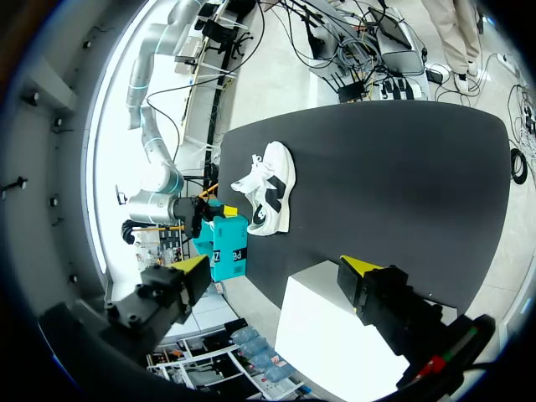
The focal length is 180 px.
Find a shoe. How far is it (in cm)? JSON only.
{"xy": [266, 188], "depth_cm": 49.1}
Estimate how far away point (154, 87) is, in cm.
237.8
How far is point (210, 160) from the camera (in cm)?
333.5
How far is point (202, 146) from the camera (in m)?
3.26
